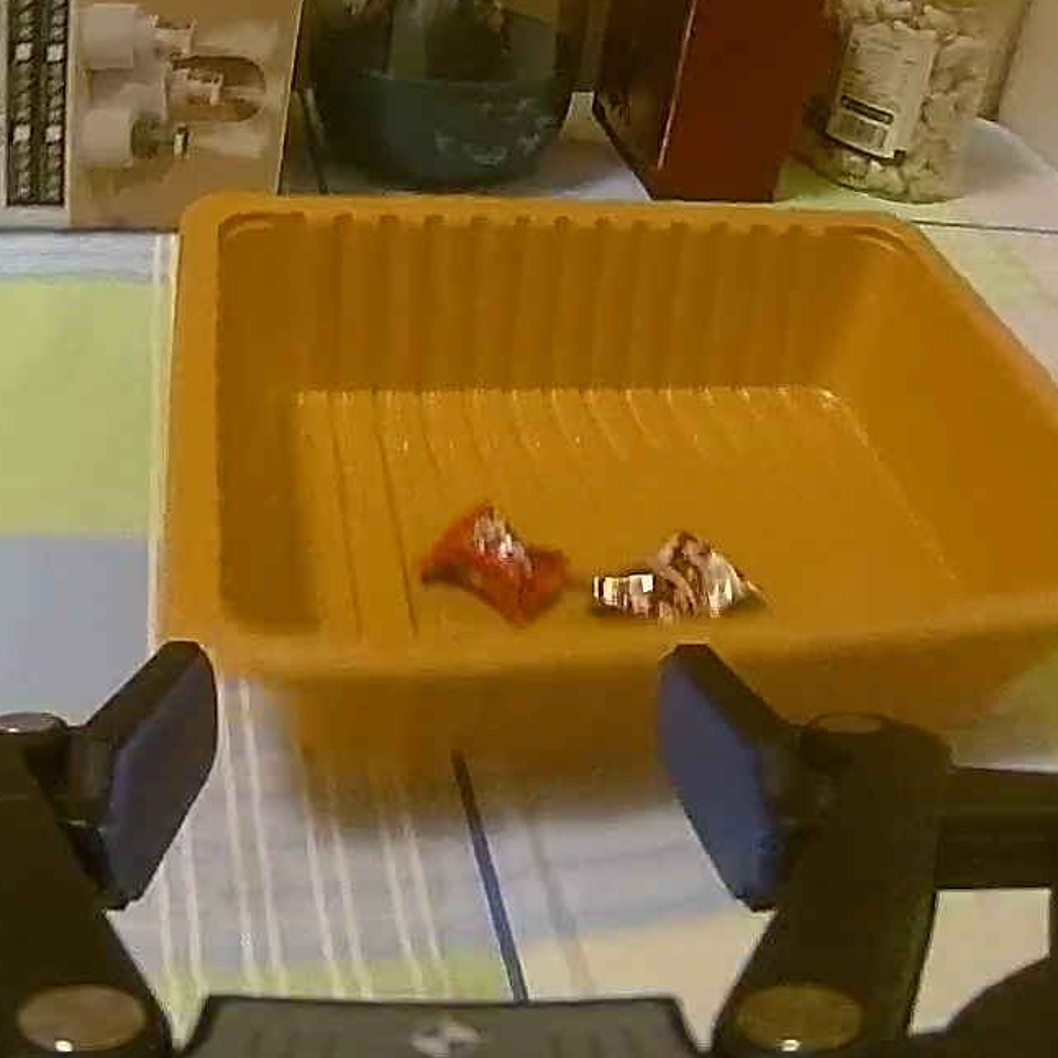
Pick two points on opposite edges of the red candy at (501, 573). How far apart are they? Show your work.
Actual size ≈ 3.7 cm
Edge pixels: (445, 535), (548, 605)
Size in pixels = √((548 − 445)² + (605 − 535)²) = 125 px
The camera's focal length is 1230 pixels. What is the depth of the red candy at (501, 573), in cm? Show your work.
Distance from the camera = focal length × actual size ÷ size in pixels = 1230 × 3.7 ÷ 125 = 36.4 cm
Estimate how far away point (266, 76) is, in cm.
48.3
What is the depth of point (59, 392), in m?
0.411
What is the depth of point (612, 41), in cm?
63.2
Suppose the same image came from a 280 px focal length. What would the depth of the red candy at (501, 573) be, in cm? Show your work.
Distance from the camera = focal length × actual size ÷ size in pixels = 280 × 3.7 ÷ 125 = 8.3 cm
